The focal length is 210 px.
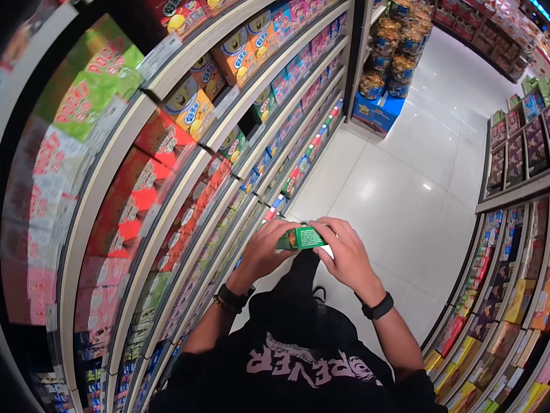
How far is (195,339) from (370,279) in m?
0.349

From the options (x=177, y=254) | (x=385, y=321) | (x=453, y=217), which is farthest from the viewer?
(x=453, y=217)

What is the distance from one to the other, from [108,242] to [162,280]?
0.957 ft

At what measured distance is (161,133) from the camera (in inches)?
14.47

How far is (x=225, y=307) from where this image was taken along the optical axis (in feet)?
1.202

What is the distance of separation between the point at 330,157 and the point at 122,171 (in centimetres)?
131.4

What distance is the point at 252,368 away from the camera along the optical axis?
9.44 inches

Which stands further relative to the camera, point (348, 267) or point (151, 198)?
point (151, 198)

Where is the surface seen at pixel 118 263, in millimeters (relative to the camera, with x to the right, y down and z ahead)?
(-391, 140, 404)

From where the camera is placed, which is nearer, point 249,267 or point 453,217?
point 249,267

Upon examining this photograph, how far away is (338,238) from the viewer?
0.369 m

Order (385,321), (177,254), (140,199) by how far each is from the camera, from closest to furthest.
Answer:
(385,321) → (140,199) → (177,254)

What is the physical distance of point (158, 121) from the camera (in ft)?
1.143

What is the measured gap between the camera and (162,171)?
421mm

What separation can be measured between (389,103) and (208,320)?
1.442 m

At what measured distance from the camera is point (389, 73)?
99.6 centimetres

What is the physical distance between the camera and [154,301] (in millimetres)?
594

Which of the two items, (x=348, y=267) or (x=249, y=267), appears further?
(x=249, y=267)

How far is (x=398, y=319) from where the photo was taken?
30.7cm

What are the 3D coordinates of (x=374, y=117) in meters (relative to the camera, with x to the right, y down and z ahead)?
(0.665, -0.608, 1.233)

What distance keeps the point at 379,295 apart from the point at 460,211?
1.463 metres

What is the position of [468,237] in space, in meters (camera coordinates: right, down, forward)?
(1.455, 0.236, 1.083)

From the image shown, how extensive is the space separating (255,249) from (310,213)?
1077 mm
